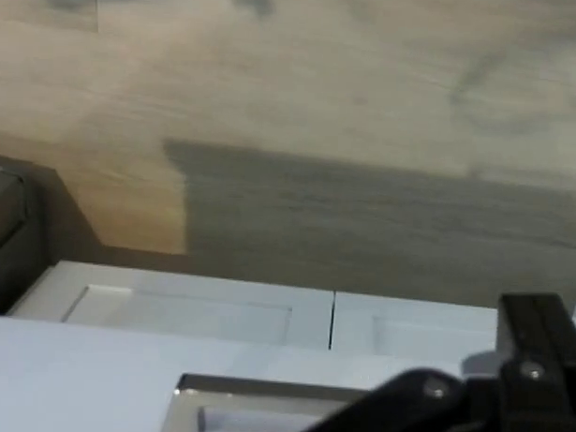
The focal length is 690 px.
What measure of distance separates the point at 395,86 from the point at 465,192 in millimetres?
202

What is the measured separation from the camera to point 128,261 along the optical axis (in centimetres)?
118.7

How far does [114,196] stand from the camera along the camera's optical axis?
44.90 inches

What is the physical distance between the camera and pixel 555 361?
126 mm

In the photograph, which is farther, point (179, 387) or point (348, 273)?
point (348, 273)

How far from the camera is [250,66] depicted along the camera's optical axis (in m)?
1.031

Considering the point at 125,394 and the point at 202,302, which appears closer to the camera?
the point at 125,394

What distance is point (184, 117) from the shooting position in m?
1.074

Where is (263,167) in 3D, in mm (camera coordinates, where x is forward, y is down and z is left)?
(1094, -74, 34)

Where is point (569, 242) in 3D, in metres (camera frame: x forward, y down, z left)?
(1.085, 0.042, -0.466)

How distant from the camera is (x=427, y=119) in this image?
3.388 ft

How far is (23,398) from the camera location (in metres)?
0.320

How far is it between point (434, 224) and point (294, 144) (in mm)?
257

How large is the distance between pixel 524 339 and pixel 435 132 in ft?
3.064

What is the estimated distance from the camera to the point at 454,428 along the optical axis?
0.113m

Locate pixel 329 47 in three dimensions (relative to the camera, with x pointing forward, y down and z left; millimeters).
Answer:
(1007, -240, -62)

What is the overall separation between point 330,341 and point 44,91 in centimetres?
55.2

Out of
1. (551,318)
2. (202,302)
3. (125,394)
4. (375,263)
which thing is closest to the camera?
(551,318)

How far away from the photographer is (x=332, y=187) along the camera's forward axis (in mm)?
1096

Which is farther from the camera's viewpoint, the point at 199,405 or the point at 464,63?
the point at 464,63

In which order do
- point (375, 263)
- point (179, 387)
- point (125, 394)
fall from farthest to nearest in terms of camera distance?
1. point (375, 263)
2. point (125, 394)
3. point (179, 387)

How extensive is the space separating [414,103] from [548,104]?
0.202m

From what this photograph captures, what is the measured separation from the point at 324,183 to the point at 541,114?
35.1 centimetres
